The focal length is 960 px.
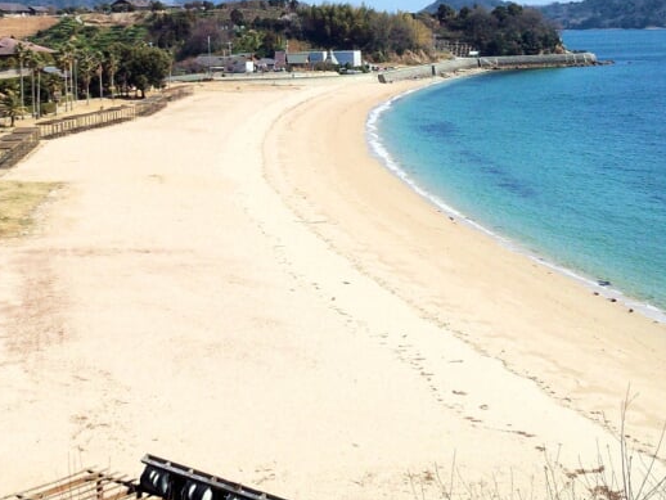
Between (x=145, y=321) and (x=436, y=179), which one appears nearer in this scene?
(x=145, y=321)

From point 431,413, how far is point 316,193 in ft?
90.5

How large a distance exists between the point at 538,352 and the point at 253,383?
8.06 meters

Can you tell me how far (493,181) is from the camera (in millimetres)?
55399

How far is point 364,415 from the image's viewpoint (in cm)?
2149

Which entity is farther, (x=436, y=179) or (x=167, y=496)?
(x=436, y=179)

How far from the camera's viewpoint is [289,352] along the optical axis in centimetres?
2520

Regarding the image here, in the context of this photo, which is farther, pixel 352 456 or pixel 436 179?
pixel 436 179

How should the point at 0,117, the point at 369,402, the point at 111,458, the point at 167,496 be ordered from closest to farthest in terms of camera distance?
the point at 167,496
the point at 111,458
the point at 369,402
the point at 0,117

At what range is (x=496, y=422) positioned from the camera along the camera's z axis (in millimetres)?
21701

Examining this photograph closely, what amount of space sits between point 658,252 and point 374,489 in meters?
24.5

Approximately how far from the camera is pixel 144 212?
4177 centimetres

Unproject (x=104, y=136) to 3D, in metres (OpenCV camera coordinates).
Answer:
(-16.16, -7.95, 66.24)

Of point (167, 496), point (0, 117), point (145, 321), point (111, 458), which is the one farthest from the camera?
point (0, 117)

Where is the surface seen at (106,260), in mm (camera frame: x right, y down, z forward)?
(-8037, 372, 33526)

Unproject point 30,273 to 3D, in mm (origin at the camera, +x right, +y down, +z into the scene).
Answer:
(-10183, 801, 31650)

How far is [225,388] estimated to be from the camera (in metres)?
22.5

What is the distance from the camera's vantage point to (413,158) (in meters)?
63.8

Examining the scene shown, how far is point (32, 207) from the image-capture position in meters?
42.2

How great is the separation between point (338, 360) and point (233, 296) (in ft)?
19.9

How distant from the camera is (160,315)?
27642mm

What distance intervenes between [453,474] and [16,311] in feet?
47.8

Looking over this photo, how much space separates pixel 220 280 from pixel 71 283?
4825 mm
